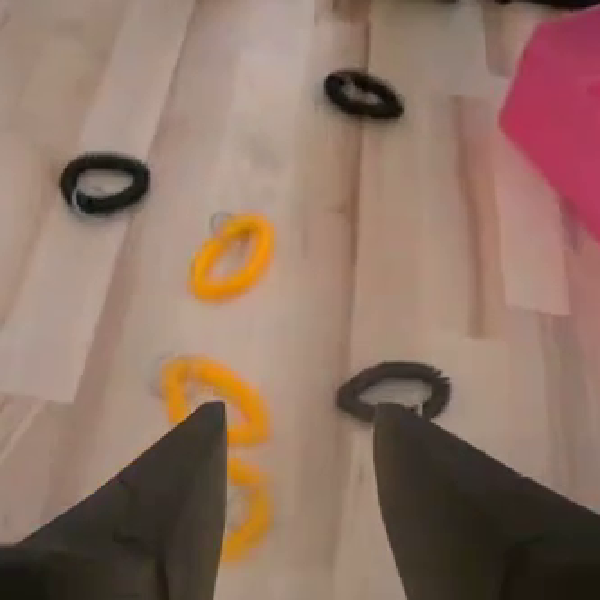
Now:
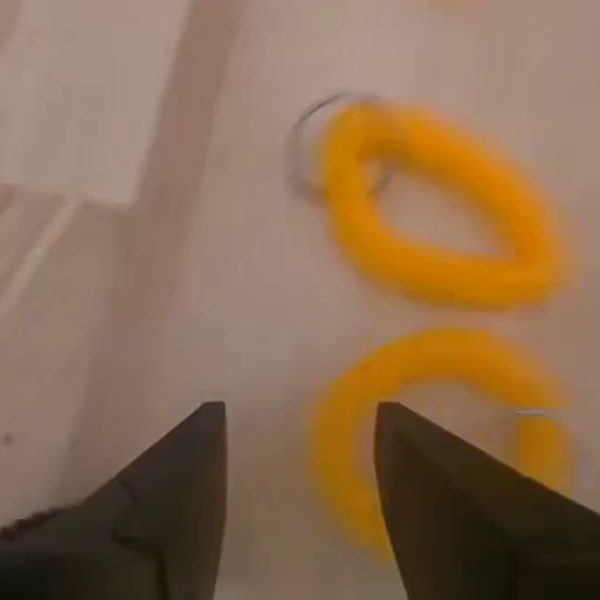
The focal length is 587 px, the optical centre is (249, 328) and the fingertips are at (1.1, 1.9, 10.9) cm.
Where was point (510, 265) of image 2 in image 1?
[247, 425]
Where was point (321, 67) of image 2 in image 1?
[164, 338]
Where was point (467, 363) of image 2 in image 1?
[229, 470]
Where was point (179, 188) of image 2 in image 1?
[96, 393]
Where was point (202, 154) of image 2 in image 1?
[108, 377]
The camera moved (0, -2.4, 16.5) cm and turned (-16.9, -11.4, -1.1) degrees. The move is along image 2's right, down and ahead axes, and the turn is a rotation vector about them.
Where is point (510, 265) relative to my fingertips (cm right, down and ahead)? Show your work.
Same point in image 1: (247, 425)
Lens distortion: small
Corrected for the turn = (247, 425) rotated by (16.9, 11.4, 1.1) degrees = (366, 251)
Shift in x = 366 - 510 = -144 px
Pixels from centre = 366 - 249 = 117 px
Depth = (focal length * move right - pixels from centre * move ahead) / shift = (587 * 0 - 117 * 16.5) / (-144) = (0 - 1930.5) / (-144) = -1930.5 / (-144) = 13.4 cm
Right of the camera = (x - centre x) * depth / focal length = (510 - 249) * 13.4 / 587 = 6.0 cm
Down from the camera = (y - centre y) * depth / focal length = (265 - 328) * 13.4 / 587 = -1.4 cm
From the fingertips = (right, down, depth) - fingertips = (6.0, -1.4, 13.4) - (1.1, 1.9, 10.9) = (4.9, -3.3, 2.5) cm
Between the fingers? no
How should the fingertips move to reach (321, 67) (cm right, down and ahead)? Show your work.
Same point in image 1: (164, 338)
Lens distortion: small
Corrected for the turn = (164, 338) rotated by (16.9, 11.4, 1.1) degrees = (283, 160)
Shift in y = 160 - 67 = 93 px
Pixels from centre = 160 - 328 = -168 px
Depth = (focal length * move down - pixels from centre * move ahead) / shift = (587 * (-2.4) - (-168) * 16.5) / 93 = (-1408.8 - (-2772)) / 93 = 1363.2 / 93 = 14.7 cm
Right of the camera = (x - centre x) * depth / focal length = (321 - 249) * 14.7 / 587 = 1.8 cm
Down from the camera = (y - centre y) * depth / focal length = (67 - 328) * 14.7 / 587 = -6.5 cm
From the fingertips = (right, down, depth) - fingertips = (1.8, -6.5, 14.7) - (1.1, 1.9, 10.9) = (0.7, -8.4, 3.8) cm
Between the fingers? no
